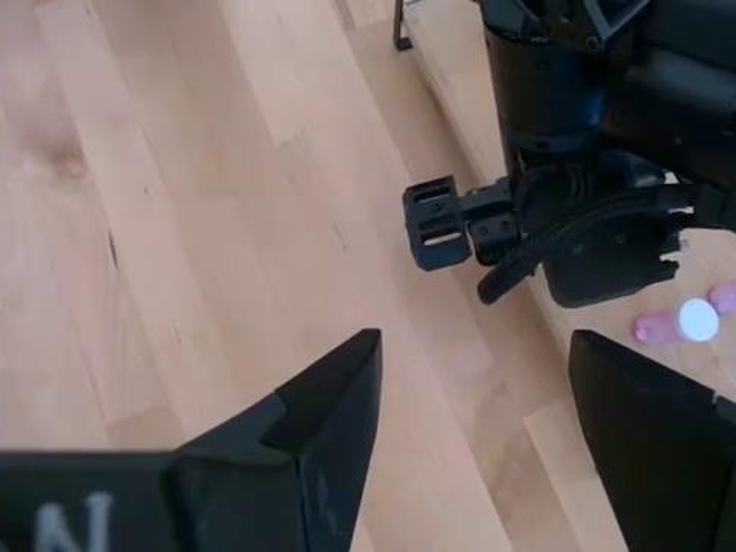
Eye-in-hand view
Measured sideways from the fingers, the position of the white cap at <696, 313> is 6 in right.
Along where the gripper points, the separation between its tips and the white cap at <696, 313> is 7 in.
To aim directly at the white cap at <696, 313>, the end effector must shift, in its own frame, down.
